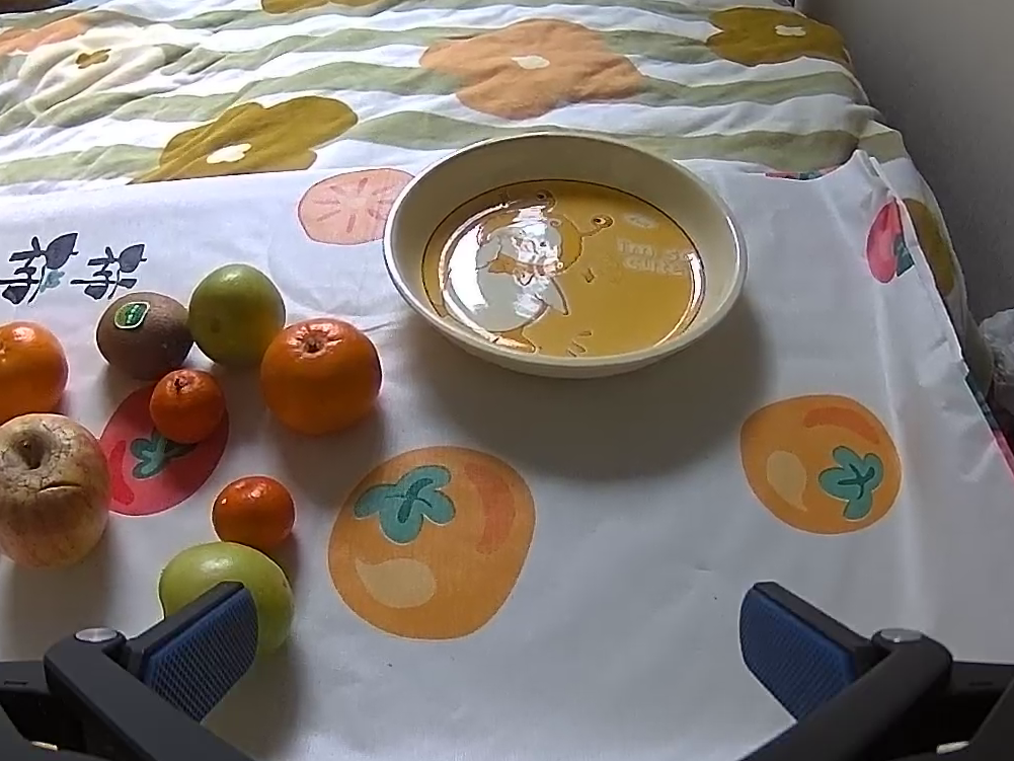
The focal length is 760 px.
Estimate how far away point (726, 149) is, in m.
0.82
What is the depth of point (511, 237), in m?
0.45
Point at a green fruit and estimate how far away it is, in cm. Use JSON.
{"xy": [237, 310], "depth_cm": 36.7}
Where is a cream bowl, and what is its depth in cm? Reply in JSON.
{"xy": [513, 159], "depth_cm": 47.1}
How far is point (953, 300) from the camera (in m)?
0.69
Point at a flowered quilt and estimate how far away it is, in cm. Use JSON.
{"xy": [338, 59], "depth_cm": 96.0}
